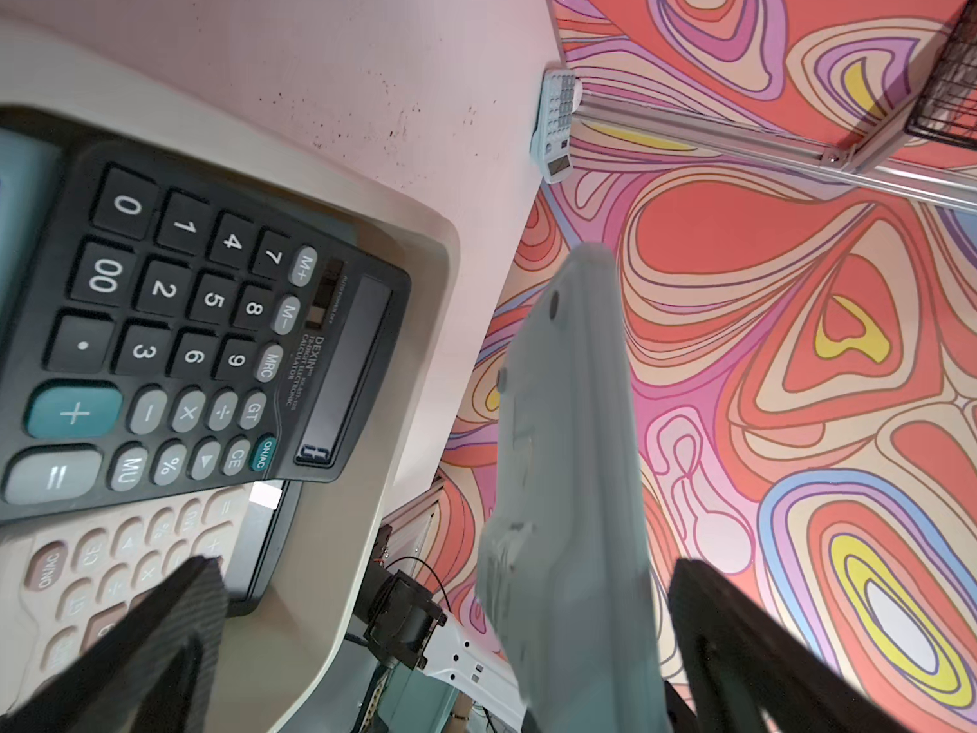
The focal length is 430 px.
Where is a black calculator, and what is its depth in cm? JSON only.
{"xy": [198, 344], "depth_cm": 16.3}
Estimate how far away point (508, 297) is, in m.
0.852
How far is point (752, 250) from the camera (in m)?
0.708
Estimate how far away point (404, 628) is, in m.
0.515
